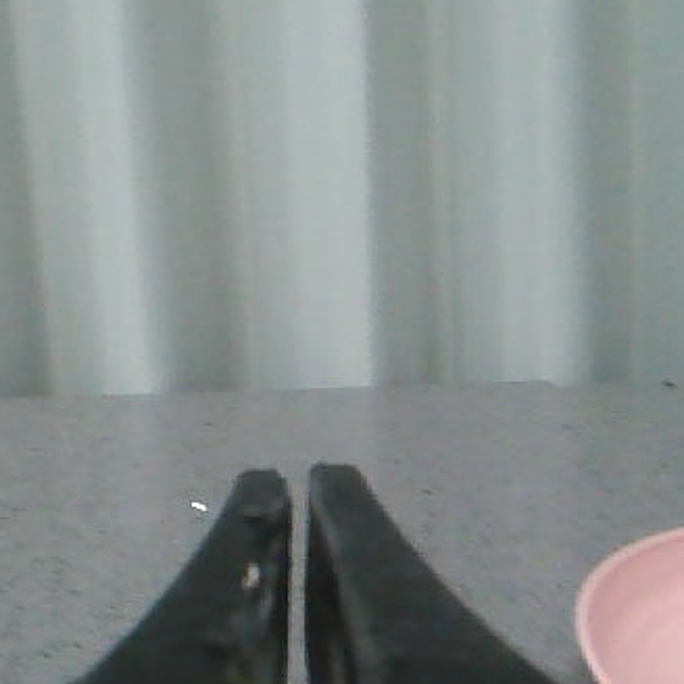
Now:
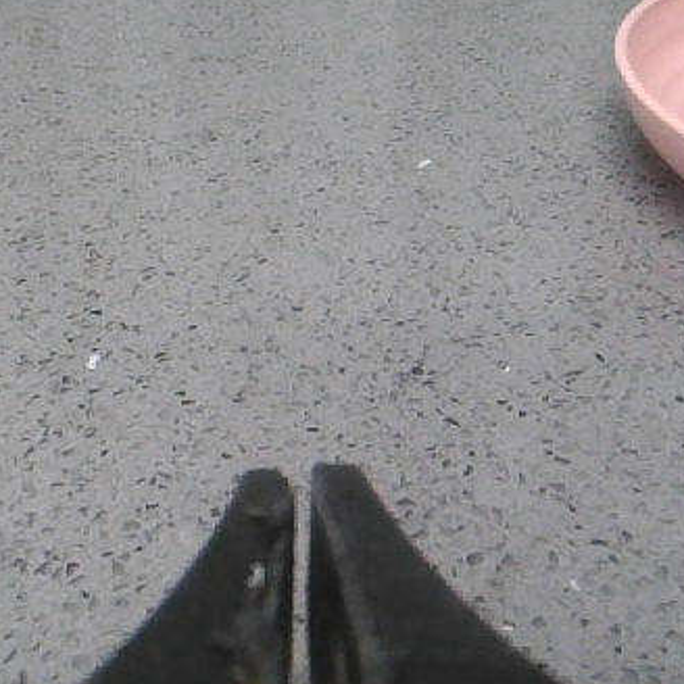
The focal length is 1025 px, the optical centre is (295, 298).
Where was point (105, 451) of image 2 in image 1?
out of view
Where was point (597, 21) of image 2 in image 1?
[562, 566]
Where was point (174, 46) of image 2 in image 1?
hidden
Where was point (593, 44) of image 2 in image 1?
[561, 592]
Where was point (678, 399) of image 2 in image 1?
out of view
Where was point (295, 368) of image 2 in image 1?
out of view
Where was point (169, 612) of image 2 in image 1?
on the gripper
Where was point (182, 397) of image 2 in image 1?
out of view
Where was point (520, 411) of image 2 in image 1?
out of view
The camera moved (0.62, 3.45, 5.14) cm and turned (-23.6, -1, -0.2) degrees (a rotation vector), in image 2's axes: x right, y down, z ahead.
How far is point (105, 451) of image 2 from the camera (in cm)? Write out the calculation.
Match in image 1: out of view, so can't triangulate
Estimated depth: about 20.0 cm
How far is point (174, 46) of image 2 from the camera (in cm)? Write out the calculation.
Match in image 1: hidden, so can't triangulate
Estimated depth: about 38.4 cm
